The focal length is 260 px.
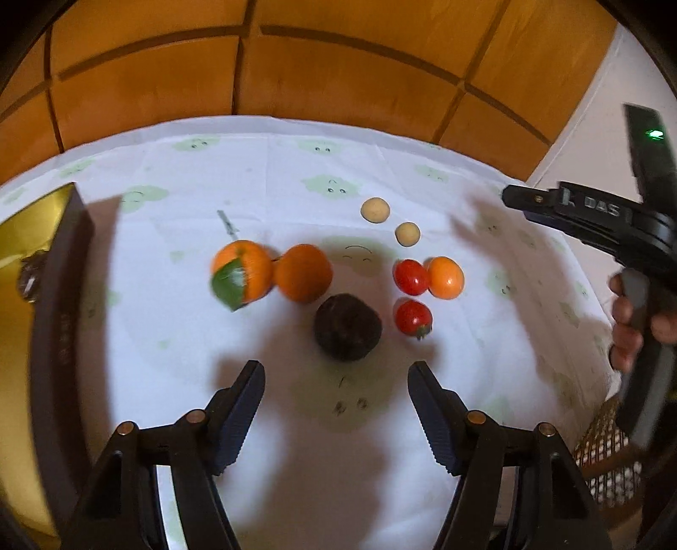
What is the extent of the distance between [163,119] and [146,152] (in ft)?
0.409

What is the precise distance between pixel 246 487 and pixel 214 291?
0.119 m

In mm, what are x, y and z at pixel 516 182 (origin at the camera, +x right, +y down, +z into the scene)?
(470, -293, 511)

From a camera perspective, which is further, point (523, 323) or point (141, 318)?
point (523, 323)

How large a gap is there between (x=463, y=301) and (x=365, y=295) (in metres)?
0.104

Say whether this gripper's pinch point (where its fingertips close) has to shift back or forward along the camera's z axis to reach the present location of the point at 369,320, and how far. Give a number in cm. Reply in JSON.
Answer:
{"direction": "forward", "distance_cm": 3.3}

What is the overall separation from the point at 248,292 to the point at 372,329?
0.262 feet

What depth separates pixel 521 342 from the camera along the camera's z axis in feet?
0.729

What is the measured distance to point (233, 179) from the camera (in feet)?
0.769

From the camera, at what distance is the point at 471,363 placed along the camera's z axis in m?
0.193

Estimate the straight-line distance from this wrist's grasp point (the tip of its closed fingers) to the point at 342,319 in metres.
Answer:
0.032

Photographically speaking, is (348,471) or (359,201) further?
(359,201)

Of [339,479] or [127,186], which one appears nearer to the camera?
[339,479]

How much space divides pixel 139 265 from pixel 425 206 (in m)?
0.313

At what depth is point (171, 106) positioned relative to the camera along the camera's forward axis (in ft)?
0.890

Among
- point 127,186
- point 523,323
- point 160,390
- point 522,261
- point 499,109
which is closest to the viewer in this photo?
point 160,390

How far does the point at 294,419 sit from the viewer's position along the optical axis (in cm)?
13.9

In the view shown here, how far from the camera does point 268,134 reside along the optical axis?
30.1 cm

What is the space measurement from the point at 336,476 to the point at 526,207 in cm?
22.0

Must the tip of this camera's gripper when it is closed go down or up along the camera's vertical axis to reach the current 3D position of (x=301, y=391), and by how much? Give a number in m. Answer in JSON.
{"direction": "down", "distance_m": 0.024}

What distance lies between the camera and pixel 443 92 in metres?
0.341

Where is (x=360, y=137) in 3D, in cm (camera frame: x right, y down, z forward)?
(3.8, -25.1, 35.9)

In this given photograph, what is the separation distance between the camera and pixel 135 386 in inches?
4.62

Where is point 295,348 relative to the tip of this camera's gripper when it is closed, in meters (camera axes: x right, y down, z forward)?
(-0.026, 0.000, 0.033)

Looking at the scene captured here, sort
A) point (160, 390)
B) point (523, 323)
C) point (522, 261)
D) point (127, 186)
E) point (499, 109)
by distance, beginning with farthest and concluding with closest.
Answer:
1. point (499, 109)
2. point (522, 261)
3. point (523, 323)
4. point (127, 186)
5. point (160, 390)

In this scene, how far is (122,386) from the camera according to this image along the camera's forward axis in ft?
0.372

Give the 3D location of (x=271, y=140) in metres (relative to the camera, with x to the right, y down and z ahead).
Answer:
(-0.086, -0.204, 0.293)
